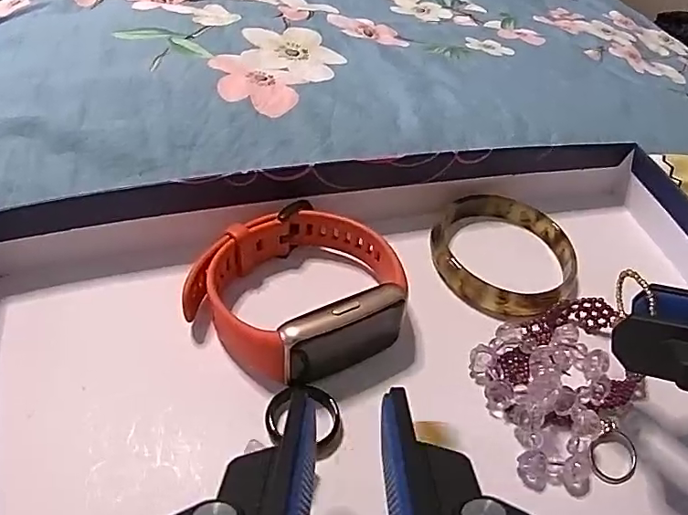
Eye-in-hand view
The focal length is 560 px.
Does a 8.7 cm opening suffice to grasp the orange watch at pixel [316, 345] across its width?
=> yep
Say how far the orange watch at pixel [316, 345] is from the shallow white tray at pixel [102, 415]. Give it in centimeters. Just the number.
=> 7.1
